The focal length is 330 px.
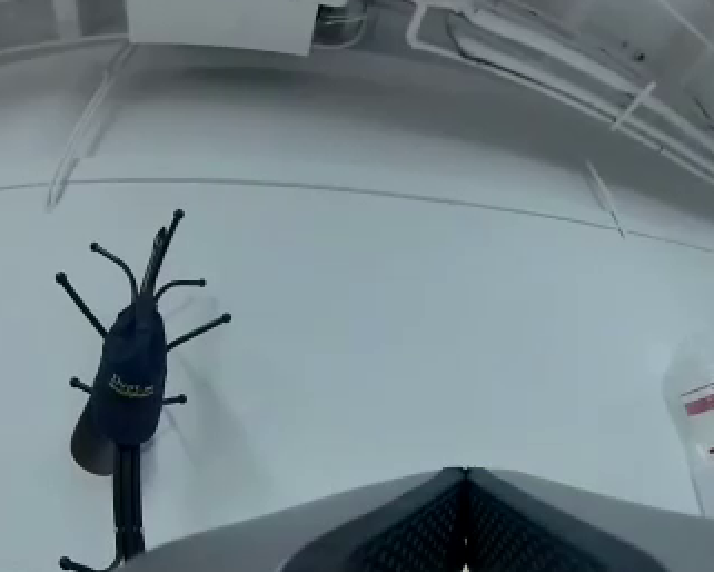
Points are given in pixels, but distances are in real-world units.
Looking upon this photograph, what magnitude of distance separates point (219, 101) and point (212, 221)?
737mm

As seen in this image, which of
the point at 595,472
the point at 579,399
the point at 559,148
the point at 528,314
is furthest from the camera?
the point at 559,148

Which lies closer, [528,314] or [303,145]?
[528,314]

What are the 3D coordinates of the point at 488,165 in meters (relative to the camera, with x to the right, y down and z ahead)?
(0.611, -0.601, 1.507)

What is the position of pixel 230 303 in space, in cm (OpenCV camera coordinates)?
(-34.7, 4.5, 93.8)

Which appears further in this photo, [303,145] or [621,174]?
[621,174]

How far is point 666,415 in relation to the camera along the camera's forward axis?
89.0 cm

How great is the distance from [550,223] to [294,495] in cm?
144.2

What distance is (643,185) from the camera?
1845 mm

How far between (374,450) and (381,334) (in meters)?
0.315

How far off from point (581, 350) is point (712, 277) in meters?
1.678

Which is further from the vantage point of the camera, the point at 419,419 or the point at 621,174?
the point at 621,174

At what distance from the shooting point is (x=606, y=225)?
1448mm

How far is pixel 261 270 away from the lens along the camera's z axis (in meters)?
1.006

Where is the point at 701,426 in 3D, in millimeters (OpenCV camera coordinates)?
(1262, 535, 762)

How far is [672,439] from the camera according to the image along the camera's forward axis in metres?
0.834

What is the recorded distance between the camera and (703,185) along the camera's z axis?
7.888 feet

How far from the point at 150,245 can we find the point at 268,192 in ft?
1.343

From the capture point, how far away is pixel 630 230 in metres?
1.478

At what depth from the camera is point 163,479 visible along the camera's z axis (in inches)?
27.01

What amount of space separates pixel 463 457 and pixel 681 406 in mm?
990

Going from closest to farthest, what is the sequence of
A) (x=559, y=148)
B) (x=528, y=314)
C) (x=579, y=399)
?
(x=579, y=399), (x=528, y=314), (x=559, y=148)

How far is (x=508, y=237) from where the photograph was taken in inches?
49.16
